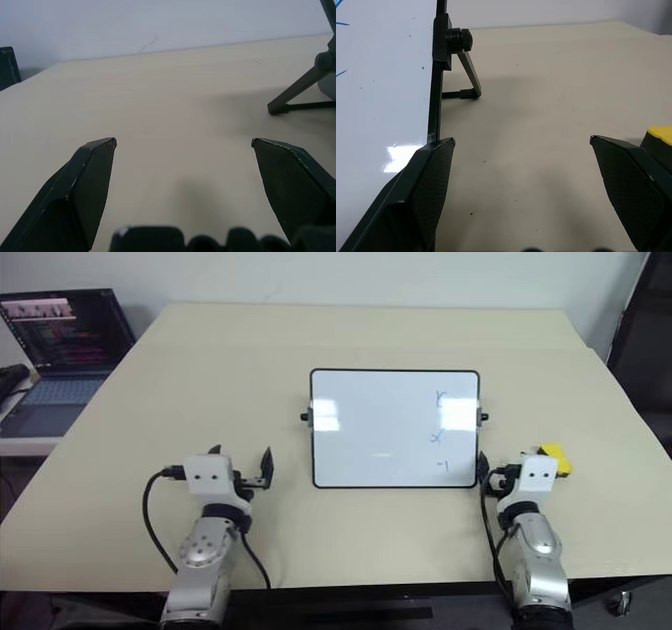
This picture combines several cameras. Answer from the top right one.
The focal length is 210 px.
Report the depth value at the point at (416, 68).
~13.0cm
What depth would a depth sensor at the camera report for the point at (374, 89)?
~12.4cm
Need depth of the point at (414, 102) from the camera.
~12.2cm
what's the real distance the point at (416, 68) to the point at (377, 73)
~2.5cm
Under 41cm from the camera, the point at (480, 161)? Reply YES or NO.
YES
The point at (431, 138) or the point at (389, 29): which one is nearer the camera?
The point at (431, 138)
